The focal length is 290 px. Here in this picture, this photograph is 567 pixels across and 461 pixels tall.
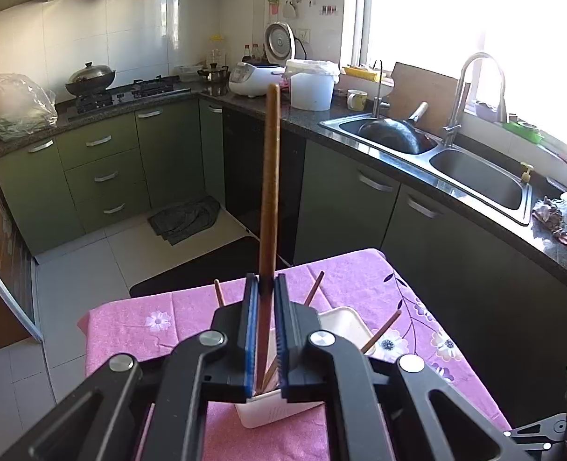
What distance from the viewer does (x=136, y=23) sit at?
138.7 centimetres

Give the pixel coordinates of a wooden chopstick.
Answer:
(269,186)

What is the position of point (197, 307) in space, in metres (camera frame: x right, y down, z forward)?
(-0.145, 0.132, 0.461)

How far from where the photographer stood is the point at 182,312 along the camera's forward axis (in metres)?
0.449

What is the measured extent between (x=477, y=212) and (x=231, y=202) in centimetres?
135.4

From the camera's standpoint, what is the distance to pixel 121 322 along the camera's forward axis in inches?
16.26

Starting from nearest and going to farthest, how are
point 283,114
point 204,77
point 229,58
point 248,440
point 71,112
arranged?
point 248,440, point 283,114, point 71,112, point 204,77, point 229,58

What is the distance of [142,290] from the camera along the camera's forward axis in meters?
1.312

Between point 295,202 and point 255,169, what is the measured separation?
11.33 inches

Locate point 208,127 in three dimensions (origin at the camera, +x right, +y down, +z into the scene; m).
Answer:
(-0.430, -0.595, 1.554)

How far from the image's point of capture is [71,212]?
132.7 centimetres

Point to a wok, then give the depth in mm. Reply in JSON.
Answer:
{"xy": [397, 136], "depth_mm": 940}

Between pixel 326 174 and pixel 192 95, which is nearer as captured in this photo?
pixel 326 174

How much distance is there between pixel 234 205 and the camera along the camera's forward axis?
1.686 m

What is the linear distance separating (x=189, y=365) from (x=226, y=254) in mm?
1533

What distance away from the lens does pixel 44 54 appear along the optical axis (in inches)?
41.80

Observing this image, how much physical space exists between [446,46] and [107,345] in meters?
1.609

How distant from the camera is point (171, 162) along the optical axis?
1.638 metres

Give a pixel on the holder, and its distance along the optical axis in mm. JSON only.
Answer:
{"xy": [340, 323], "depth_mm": 294}
